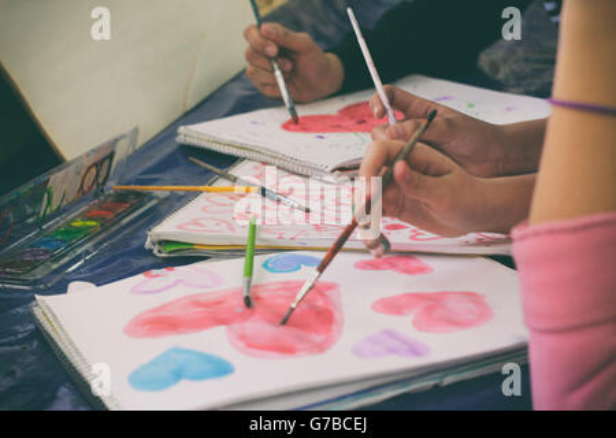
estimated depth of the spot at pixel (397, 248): 59 cm.
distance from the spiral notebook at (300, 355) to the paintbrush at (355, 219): 9 cm.
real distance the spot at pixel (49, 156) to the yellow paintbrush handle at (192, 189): 20 cm.
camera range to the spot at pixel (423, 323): 51 cm.
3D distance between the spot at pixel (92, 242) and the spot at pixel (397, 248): 24 cm.
